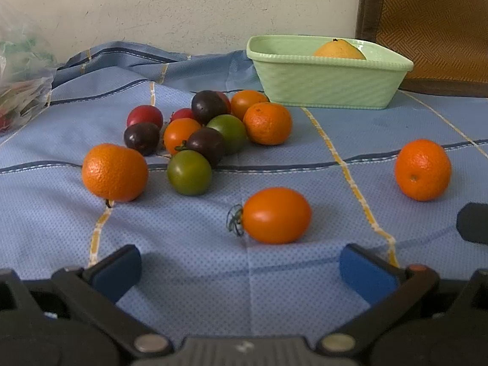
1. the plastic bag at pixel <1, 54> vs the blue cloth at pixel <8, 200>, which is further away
plastic bag
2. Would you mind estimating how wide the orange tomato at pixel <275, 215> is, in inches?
1.4
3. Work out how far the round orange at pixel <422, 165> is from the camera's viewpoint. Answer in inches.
6.6
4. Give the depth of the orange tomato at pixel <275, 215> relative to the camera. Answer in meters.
0.150
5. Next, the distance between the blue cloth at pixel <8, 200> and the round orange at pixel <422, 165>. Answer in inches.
11.1
